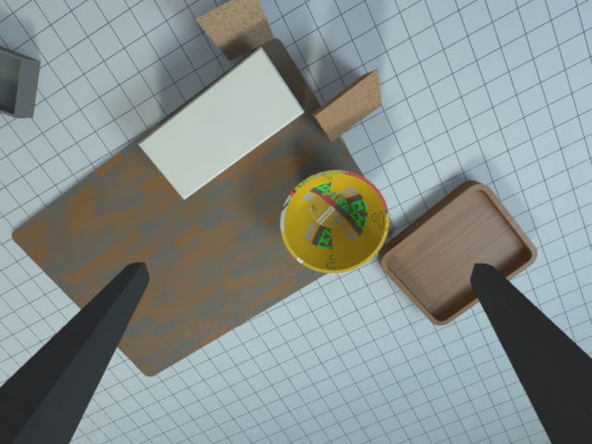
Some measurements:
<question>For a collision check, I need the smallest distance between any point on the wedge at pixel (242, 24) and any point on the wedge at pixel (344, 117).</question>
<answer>approximately 2.5 inches</answer>
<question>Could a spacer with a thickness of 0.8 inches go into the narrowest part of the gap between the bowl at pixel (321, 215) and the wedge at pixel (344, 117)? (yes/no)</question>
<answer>yes</answer>
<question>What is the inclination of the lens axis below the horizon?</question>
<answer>approximately 72 degrees</answer>
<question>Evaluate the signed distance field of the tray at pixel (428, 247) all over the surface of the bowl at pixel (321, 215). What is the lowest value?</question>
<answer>approximately 1.3 inches</answer>
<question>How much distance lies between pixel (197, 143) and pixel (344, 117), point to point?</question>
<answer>approximately 4.5 inches</answer>
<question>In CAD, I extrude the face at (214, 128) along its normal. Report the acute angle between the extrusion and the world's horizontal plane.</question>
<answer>approximately 90 degrees</answer>
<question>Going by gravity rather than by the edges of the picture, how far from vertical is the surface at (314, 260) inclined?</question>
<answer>approximately 27 degrees</answer>
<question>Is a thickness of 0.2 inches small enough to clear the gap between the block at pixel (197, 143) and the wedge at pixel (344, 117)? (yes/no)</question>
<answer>yes</answer>
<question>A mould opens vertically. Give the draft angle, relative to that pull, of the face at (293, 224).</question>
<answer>approximately 29 degrees</answer>
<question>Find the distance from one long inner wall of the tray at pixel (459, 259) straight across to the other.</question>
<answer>approximately 3.6 inches</answer>
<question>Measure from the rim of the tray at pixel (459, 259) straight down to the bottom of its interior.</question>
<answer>approximately 0.5 inches</answer>
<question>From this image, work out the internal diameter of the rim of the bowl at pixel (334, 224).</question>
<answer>approximately 3.2 inches</answer>
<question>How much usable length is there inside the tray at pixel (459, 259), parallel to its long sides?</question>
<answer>approximately 4.2 inches</answer>
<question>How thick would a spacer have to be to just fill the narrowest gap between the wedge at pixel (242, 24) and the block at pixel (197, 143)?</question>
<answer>approximately 0.3 inches</answer>
